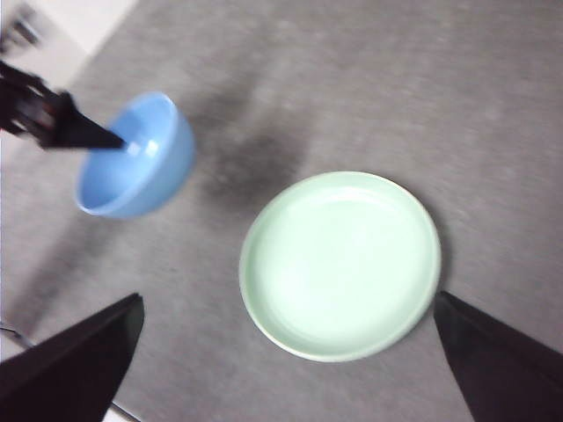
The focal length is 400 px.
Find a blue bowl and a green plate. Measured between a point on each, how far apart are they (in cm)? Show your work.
Blue bowl: pixel (137, 159), depth: about 45.0 cm
Green plate: pixel (342, 262), depth: about 41.1 cm
Gap across the image: about 25.3 cm
Depth gap = 45.0 - 41.1 = 3.9 cm
Total distance = sqrt(gap across the image^2 + depth gap^2) = sqrt(25.3^2 + 3.9^2) = 25.6 cm
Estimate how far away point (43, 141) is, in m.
0.378
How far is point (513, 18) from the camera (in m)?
0.489
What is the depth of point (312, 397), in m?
0.365
